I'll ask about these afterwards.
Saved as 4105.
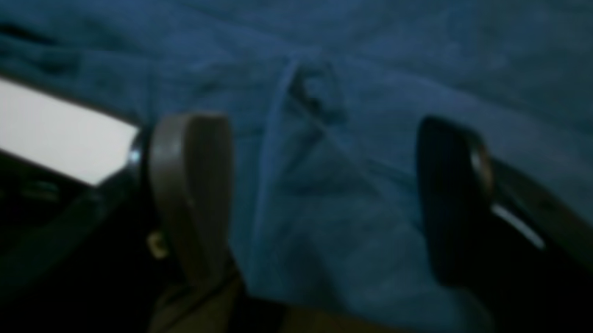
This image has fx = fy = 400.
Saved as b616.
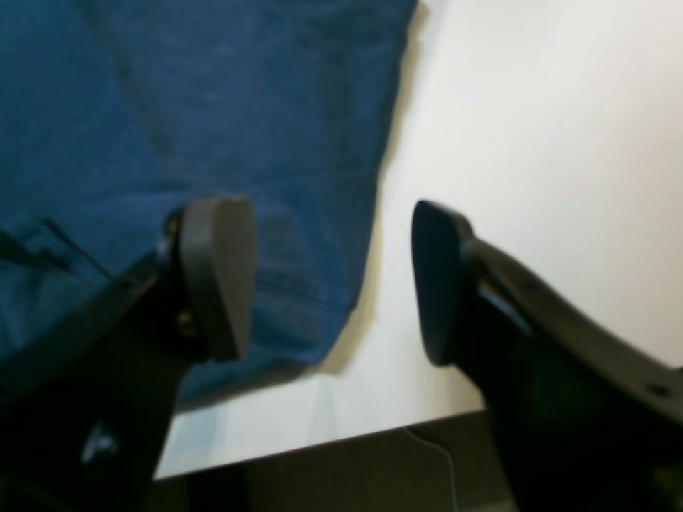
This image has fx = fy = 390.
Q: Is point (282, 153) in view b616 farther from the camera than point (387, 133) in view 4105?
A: yes
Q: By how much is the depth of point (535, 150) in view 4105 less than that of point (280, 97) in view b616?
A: 1.9 inches
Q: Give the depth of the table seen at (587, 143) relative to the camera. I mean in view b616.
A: 8.9 inches
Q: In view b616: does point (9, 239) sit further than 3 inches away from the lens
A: yes
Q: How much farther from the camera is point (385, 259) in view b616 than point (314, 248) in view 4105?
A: 1.3 inches
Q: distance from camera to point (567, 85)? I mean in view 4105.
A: 6.1 inches
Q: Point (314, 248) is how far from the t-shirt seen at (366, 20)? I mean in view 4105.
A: 3.9 inches
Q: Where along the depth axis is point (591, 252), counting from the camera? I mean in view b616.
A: 8.6 inches
